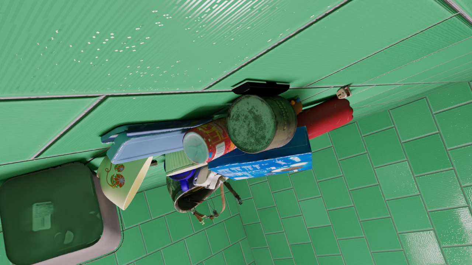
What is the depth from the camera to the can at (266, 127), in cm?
53.9
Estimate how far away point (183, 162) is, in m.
0.82
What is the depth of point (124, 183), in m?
0.60
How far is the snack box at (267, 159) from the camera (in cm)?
72.6
